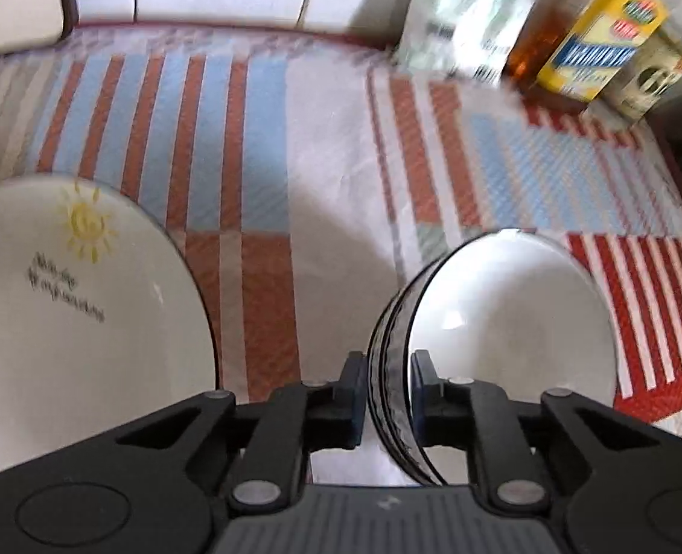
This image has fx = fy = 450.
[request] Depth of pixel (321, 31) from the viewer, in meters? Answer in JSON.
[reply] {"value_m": 0.367}
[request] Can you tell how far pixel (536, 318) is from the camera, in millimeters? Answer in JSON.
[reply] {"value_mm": 182}
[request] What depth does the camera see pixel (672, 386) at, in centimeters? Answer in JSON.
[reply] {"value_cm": 30.9}
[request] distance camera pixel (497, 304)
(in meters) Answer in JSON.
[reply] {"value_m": 0.183}
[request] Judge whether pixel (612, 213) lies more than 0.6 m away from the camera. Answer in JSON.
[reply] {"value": false}
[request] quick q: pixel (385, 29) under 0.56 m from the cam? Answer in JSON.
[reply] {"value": true}
